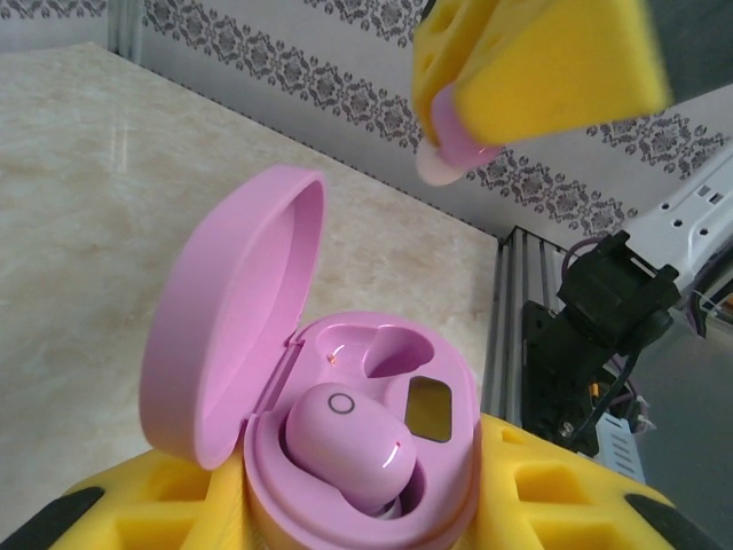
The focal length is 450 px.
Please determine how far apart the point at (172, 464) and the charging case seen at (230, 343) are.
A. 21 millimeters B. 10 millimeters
A
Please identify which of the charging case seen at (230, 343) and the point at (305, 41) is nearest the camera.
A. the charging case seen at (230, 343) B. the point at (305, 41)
A
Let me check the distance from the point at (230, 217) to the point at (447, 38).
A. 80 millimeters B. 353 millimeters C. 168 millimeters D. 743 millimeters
A
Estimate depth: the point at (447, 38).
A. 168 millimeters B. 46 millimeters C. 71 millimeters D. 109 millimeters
D
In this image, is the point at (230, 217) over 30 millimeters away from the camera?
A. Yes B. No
A
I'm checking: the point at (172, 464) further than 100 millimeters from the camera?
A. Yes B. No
B
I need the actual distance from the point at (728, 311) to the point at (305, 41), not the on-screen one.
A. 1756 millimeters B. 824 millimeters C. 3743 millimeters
B
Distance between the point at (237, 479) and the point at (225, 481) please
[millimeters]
2 millimeters
